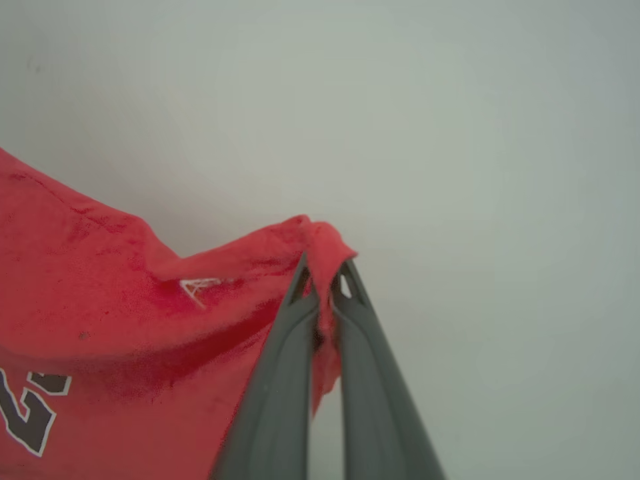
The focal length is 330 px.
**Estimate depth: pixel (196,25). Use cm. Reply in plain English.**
The estimated depth of pixel (196,25) from the camera is 23.0 cm.

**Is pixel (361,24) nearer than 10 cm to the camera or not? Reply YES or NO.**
NO

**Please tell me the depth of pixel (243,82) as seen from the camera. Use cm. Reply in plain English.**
Relative to the camera, pixel (243,82) sits at a depth of 23.7 cm.

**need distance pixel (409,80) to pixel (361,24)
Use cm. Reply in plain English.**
Measured in 3D, the distance from pixel (409,80) to pixel (361,24) is 5.3 cm.

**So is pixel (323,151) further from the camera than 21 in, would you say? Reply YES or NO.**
NO

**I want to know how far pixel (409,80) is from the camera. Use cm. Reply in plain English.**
Pixel (409,80) appears at a camera distance of 20.7 cm.

